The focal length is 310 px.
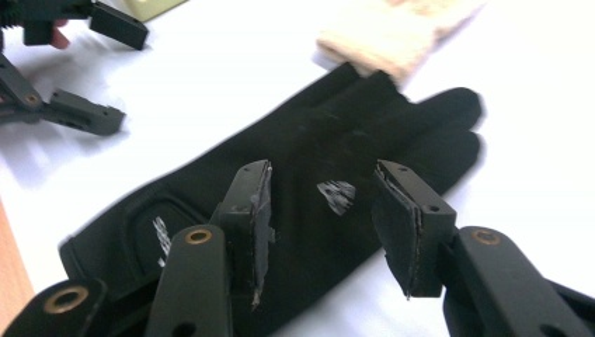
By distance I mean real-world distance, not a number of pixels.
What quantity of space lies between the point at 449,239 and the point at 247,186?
0.181ft

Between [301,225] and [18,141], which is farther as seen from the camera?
[18,141]

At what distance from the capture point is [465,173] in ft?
0.552

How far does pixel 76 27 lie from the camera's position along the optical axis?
0.276 m

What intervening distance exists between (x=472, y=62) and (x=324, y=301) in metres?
0.188

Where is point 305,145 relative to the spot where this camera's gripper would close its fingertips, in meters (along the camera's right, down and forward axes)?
(-0.004, -0.023, 0.072)

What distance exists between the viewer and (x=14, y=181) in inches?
7.91

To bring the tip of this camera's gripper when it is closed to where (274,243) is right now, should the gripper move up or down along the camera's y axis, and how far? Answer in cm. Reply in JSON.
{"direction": "down", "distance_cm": 3.1}

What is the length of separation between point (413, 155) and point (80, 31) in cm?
30.4

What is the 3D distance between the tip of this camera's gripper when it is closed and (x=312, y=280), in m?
0.060

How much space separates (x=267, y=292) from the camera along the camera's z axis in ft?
0.474

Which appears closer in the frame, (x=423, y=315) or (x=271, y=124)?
(x=423, y=315)

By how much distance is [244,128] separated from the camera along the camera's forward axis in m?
0.202

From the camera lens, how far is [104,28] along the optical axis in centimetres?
24.3

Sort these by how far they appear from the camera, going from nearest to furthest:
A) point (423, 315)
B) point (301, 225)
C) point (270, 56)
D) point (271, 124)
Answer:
1. point (423, 315)
2. point (301, 225)
3. point (271, 124)
4. point (270, 56)

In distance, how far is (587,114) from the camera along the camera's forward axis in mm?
181

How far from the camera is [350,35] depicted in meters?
0.208

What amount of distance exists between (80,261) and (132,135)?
0.292 feet

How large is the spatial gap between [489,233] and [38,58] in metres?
0.345

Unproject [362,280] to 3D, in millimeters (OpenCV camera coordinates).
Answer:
(33, 55, 150)

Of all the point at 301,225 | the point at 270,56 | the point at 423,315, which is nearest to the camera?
the point at 423,315

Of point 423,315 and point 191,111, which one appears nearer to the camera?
point 423,315

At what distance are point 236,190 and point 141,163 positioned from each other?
0.468ft

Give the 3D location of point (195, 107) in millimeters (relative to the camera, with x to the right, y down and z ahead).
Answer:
(-72, -45, 219)

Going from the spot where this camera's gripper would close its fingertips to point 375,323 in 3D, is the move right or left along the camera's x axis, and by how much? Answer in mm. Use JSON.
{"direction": "right", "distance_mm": 27}

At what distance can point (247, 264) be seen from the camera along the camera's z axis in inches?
2.97

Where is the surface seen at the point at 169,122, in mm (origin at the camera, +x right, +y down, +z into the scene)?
(-90, -33, 215)
